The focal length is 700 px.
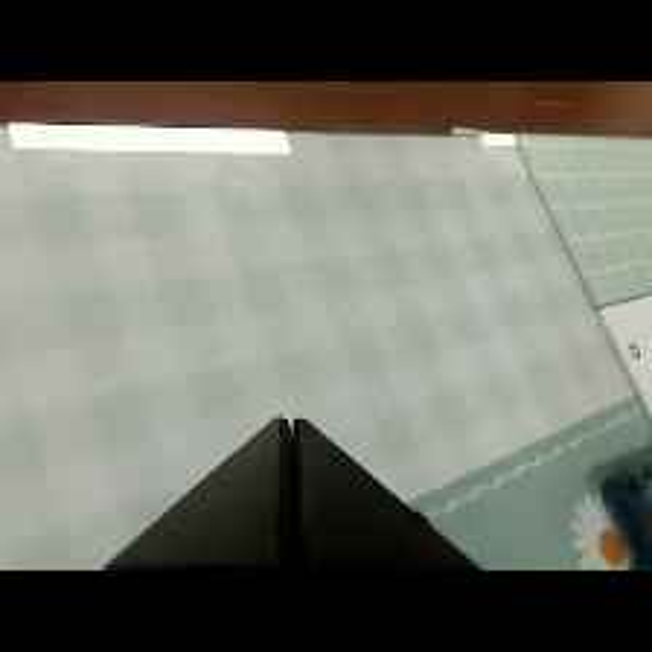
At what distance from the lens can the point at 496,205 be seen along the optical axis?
0.827 meters

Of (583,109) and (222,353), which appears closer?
(222,353)

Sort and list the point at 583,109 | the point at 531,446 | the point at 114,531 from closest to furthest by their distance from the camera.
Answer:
the point at 114,531
the point at 531,446
the point at 583,109

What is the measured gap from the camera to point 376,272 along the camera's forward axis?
0.675 meters

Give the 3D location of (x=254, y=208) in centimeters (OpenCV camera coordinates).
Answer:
(-4.3, -11.4, 61.8)

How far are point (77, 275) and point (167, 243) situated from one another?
81 millimetres

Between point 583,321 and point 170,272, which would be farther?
point 583,321

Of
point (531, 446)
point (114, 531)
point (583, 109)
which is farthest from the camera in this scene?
point (583, 109)

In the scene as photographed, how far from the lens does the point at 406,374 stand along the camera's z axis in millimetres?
648

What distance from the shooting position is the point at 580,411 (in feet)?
2.536

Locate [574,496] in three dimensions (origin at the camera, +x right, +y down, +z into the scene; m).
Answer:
(0.277, 0.163, 0.715)

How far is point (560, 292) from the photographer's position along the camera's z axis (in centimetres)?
83.6

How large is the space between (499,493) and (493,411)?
0.082 meters

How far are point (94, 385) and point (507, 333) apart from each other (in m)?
0.455

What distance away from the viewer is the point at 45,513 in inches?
17.22

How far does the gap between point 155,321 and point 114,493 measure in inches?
5.16

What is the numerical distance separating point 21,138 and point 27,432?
221mm

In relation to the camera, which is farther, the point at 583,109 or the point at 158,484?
the point at 583,109

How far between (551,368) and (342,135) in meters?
0.341

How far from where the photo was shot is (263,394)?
555 millimetres

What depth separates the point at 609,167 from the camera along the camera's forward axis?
102.0cm

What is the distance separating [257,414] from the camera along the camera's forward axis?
1.791ft

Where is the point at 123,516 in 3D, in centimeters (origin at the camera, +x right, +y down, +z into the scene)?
(-11.9, 11.9, 46.3)
